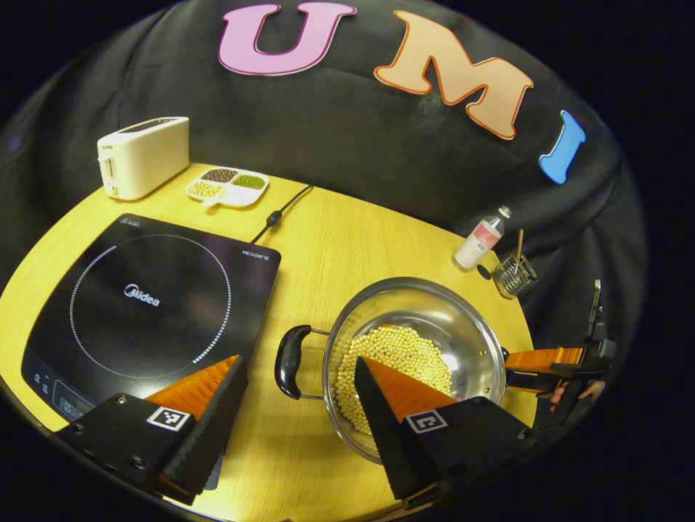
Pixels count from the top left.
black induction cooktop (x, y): [150, 304]
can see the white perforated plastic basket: no
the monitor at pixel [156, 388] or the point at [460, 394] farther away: no monitor in view
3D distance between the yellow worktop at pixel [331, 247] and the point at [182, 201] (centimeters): 29.2
